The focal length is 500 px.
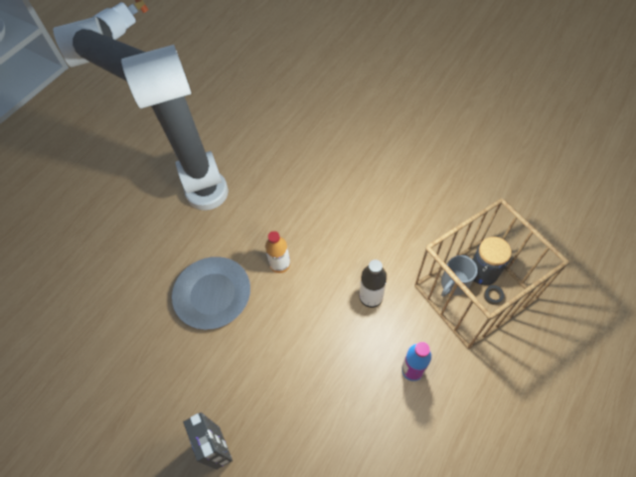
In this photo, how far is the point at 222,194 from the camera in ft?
4.75

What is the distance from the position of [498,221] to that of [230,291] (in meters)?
0.77

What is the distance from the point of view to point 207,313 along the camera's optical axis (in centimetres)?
129.6

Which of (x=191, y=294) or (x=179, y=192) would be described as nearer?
(x=191, y=294)

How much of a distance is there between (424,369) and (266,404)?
0.38 meters

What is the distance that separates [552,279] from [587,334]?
19.1 cm

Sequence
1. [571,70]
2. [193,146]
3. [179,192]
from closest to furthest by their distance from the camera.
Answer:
[193,146] < [179,192] < [571,70]

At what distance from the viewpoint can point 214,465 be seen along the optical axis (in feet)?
3.49

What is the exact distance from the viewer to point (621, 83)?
1.65m

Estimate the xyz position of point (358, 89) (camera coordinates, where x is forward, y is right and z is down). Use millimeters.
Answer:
(1683, 137, -504)

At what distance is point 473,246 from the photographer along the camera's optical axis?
1.35 m

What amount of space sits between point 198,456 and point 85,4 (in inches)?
72.10

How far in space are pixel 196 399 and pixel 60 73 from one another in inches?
51.39

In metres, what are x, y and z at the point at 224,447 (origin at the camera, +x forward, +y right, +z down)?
(1.080, -0.205, 0.456)

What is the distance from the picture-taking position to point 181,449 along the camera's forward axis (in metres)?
1.14

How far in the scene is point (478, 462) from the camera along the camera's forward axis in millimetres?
1099

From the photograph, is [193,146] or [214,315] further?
[214,315]

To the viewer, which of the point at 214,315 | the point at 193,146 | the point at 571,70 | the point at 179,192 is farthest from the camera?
the point at 571,70

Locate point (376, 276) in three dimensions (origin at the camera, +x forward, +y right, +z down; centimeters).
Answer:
(116.2, 13.6, 9.0)

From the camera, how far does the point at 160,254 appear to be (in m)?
1.39

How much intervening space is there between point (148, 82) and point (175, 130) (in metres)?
0.18

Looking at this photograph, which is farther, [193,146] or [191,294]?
[191,294]

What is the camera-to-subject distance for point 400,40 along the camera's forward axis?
5.902 feet
